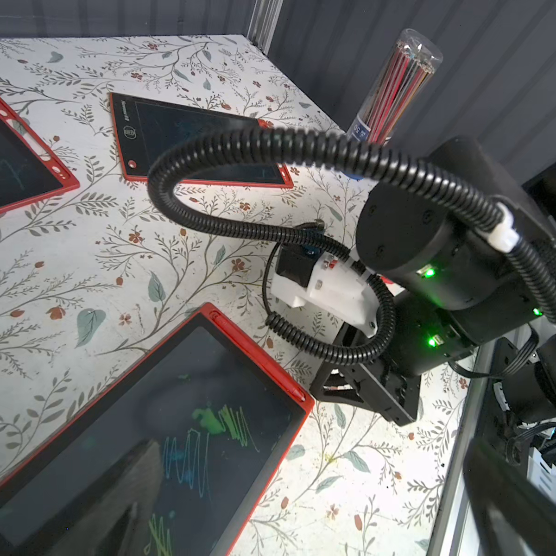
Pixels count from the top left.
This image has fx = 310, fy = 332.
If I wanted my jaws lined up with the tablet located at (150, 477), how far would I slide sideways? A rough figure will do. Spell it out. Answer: left: five centimetres
